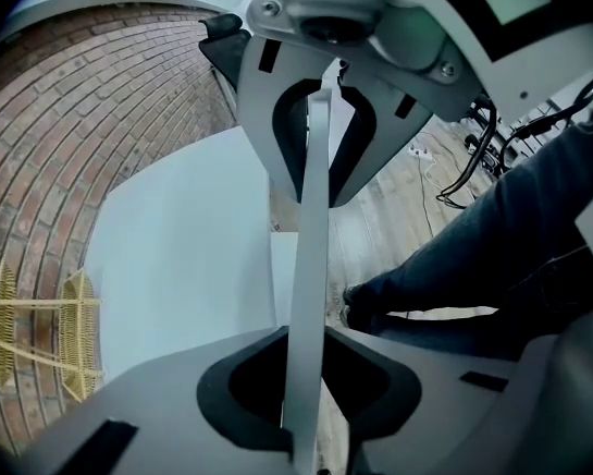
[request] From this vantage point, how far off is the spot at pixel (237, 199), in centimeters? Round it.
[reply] 24 cm
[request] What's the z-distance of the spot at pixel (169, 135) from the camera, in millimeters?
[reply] 692 mm
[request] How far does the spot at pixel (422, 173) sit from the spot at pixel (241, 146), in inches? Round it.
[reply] 54 in
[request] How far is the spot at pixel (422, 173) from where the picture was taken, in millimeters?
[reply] 1061 mm
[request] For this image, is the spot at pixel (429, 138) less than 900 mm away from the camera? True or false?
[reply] False
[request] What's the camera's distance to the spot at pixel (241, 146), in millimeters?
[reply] 293 mm
